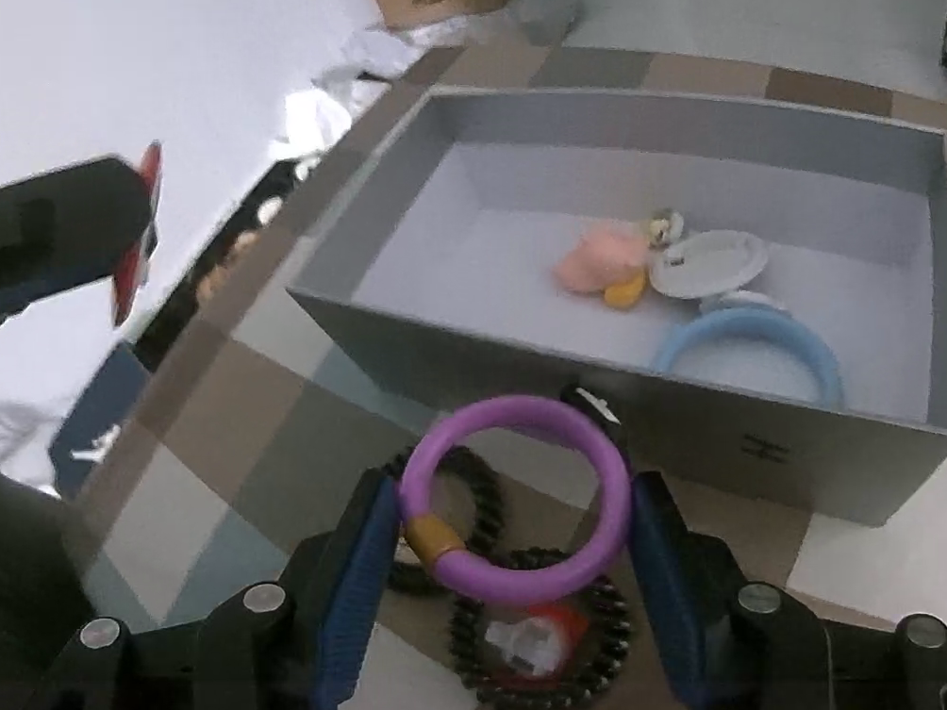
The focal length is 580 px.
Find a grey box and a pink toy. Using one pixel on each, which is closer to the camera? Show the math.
Grey box: at (428, 272), depth ≈ 22.4 cm
Pink toy: at (611, 255), depth ≈ 19.0 cm
Depths: 19.0 < 22.4
Closer to the camera: pink toy
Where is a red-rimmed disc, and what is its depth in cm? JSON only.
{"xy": [129, 276], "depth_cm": 9.4}
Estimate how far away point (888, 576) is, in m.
0.12
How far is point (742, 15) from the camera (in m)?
0.99
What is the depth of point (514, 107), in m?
0.20
